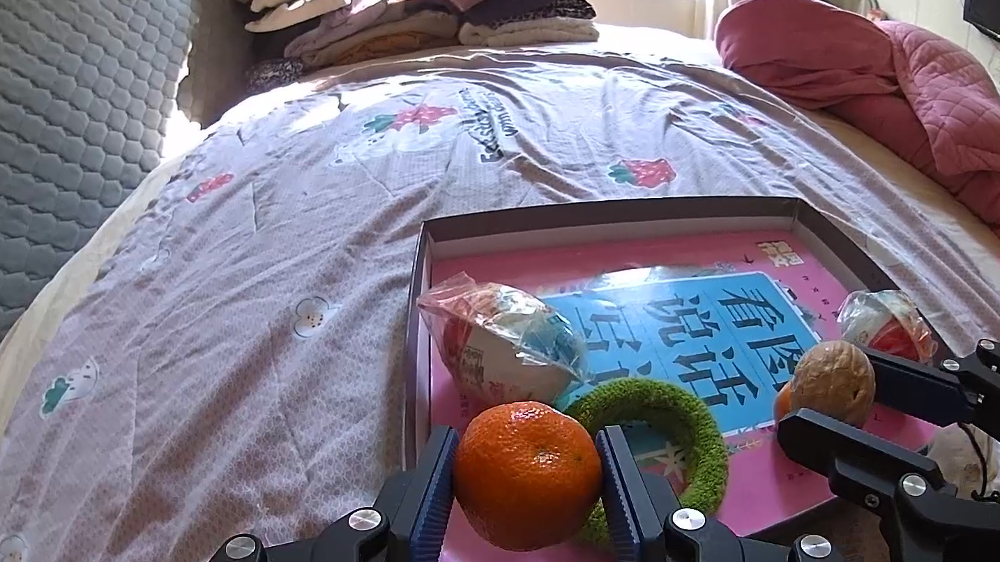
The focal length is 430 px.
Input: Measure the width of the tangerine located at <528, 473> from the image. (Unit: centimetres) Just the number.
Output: 3.6
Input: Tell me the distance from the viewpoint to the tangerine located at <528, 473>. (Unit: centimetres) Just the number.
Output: 9.5
